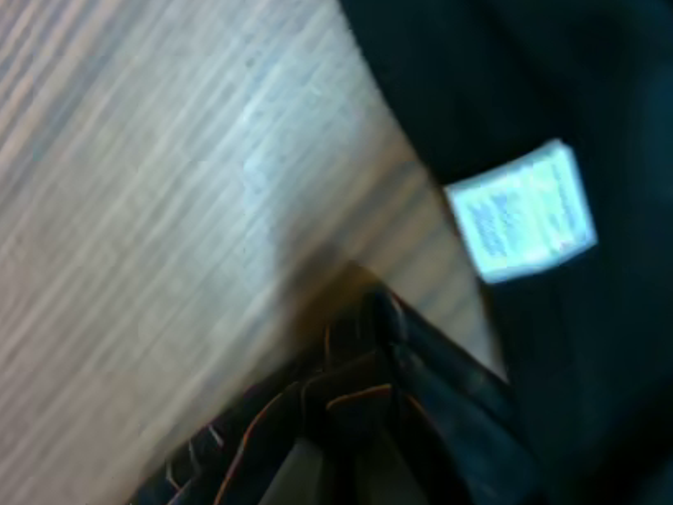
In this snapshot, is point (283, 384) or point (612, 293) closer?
point (612, 293)

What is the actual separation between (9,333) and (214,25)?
11.8 centimetres

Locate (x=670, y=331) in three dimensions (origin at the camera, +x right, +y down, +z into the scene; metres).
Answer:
(0.092, 0.022, 0.144)

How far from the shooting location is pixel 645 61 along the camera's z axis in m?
0.129

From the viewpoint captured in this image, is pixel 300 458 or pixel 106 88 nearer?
pixel 300 458

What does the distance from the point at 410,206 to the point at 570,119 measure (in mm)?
46

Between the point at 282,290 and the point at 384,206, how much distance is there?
0.039m

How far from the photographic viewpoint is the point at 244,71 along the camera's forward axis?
145mm

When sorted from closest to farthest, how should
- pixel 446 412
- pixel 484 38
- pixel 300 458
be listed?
pixel 300 458, pixel 484 38, pixel 446 412

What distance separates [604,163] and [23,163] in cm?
16.3

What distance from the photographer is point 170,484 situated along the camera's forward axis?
180 millimetres

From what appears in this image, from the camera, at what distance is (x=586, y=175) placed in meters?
0.136

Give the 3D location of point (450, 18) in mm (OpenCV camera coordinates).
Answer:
(28, -58, 132)

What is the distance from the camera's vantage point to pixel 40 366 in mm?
175

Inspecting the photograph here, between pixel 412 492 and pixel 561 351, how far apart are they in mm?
101

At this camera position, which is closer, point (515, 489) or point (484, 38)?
point (484, 38)

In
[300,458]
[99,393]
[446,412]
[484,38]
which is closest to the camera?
[300,458]

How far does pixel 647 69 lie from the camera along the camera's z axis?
0.129 meters

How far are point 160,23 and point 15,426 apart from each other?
141 millimetres

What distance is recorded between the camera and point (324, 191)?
0.150m

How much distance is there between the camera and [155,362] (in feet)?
0.557

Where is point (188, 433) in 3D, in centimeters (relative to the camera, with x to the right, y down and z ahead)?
(-4.8, 5.9, 17.5)

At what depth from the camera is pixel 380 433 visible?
0.264 feet
